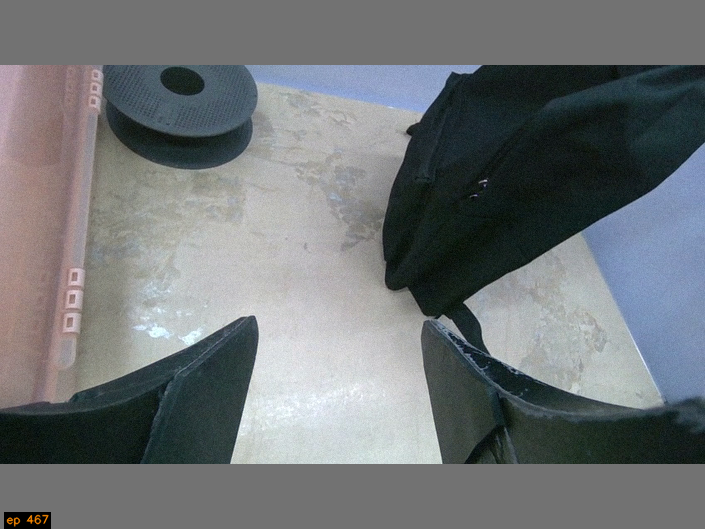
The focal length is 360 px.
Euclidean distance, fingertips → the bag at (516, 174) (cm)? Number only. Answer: 25.9
